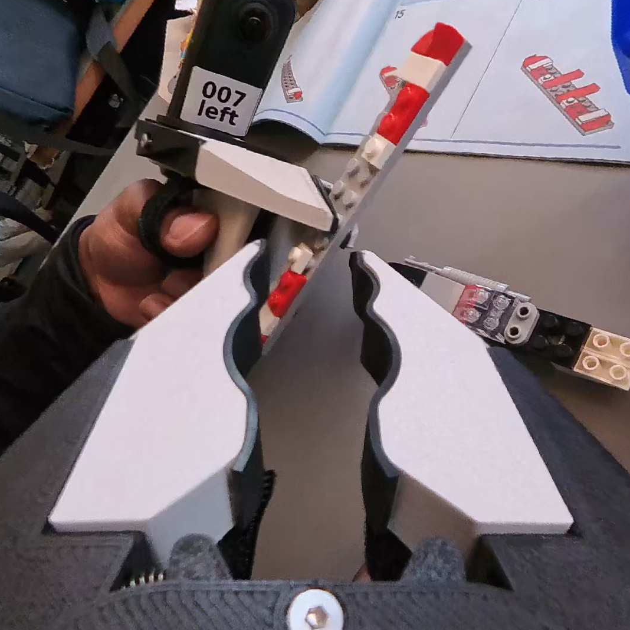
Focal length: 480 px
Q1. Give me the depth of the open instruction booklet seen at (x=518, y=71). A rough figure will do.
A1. Estimated at 9 in.

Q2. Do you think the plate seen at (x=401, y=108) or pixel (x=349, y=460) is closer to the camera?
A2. The plate seen at (x=401, y=108), it seems.

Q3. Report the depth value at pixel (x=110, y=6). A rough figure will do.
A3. 39 in.

